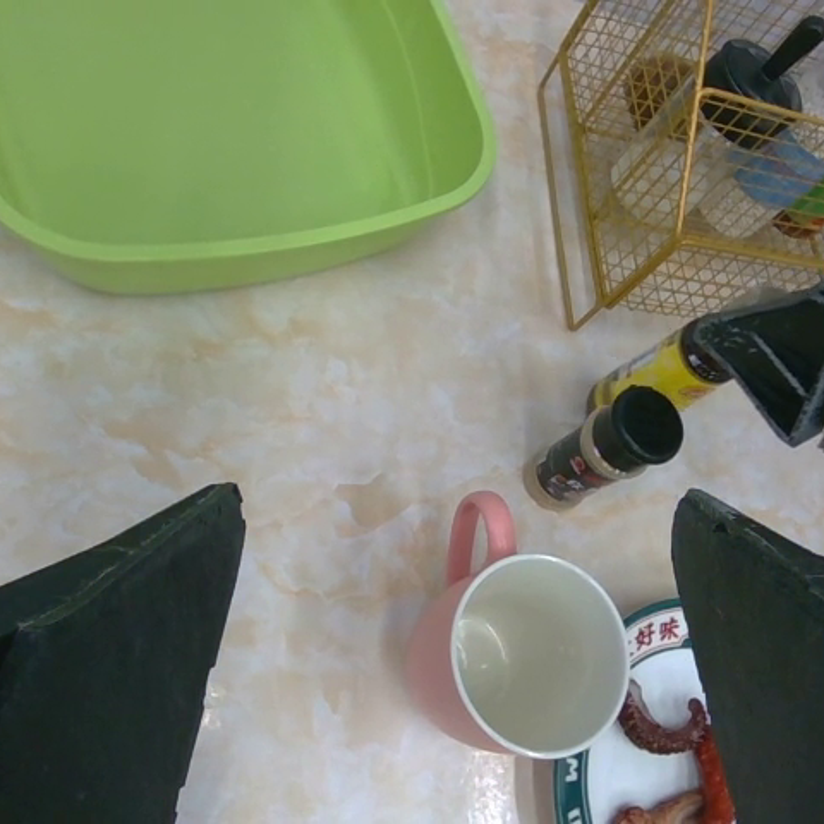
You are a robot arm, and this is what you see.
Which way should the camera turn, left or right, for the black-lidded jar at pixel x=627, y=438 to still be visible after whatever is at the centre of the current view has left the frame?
Right.
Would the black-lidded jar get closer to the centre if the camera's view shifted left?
No.
